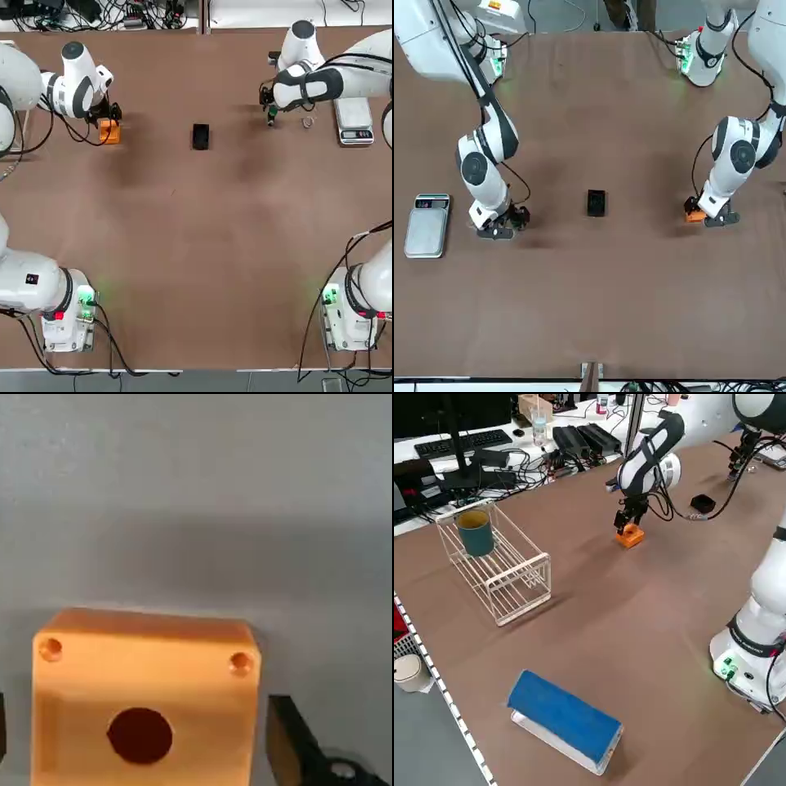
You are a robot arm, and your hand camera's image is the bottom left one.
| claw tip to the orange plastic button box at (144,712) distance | 0.004 m |
